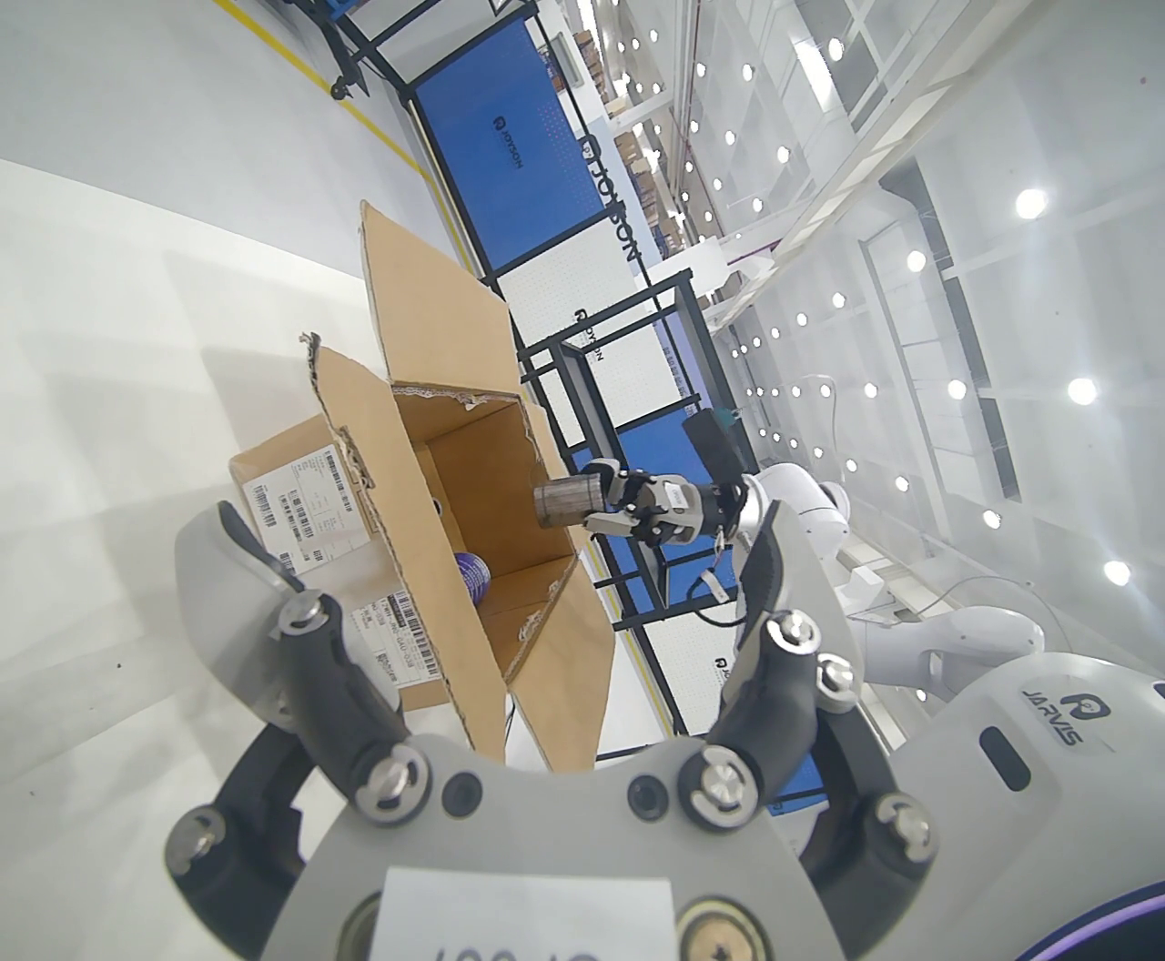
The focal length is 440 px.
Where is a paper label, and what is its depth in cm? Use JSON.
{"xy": [386, 625], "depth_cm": 31.9}
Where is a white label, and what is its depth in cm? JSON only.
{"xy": [305, 511], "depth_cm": 31.7}
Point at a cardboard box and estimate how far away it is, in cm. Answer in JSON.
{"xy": [459, 465], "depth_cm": 61.6}
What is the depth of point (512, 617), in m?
0.439
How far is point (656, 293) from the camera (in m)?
0.993
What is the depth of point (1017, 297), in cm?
342.7
